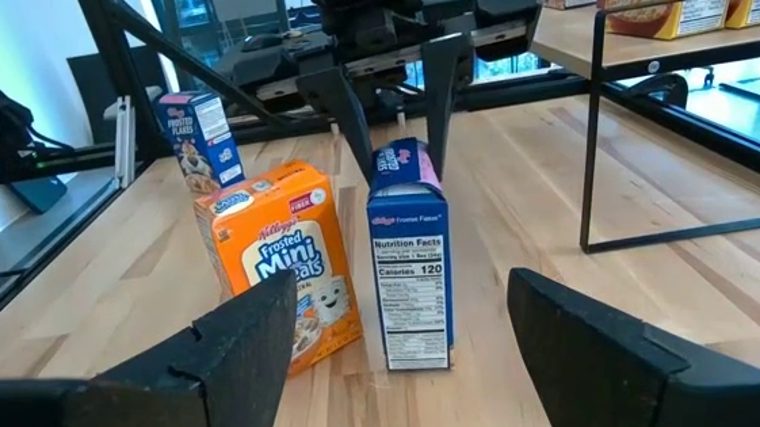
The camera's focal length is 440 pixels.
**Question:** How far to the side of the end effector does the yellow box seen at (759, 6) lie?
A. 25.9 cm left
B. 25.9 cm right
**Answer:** B

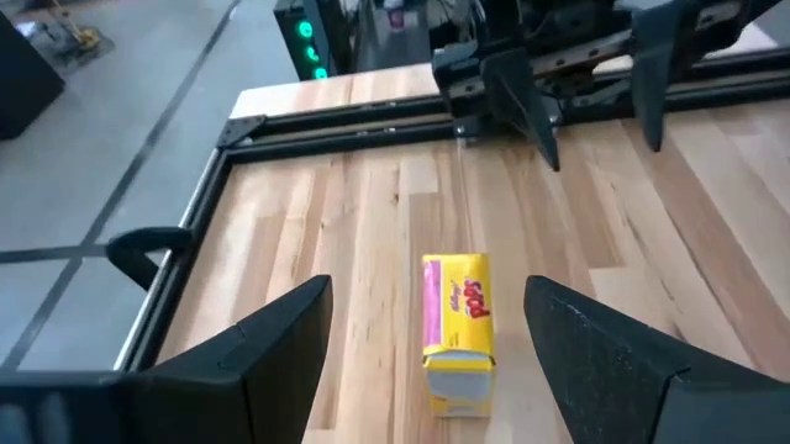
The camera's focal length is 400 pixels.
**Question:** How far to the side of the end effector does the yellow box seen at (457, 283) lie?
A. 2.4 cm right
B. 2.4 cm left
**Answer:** A

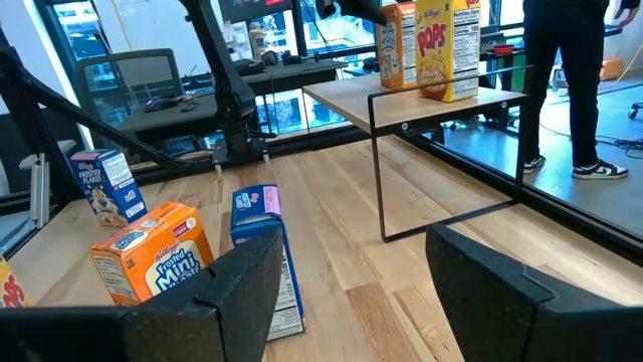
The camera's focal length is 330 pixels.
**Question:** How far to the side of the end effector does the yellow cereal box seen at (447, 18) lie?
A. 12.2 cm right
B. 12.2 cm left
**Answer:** A

